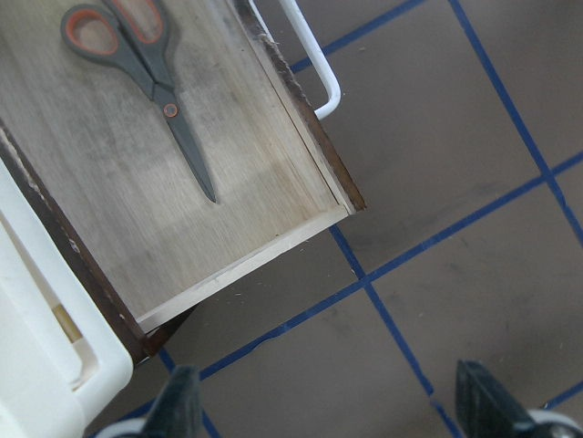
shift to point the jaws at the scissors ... Left 14.1cm / up 17.4cm
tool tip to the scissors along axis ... 19.5cm
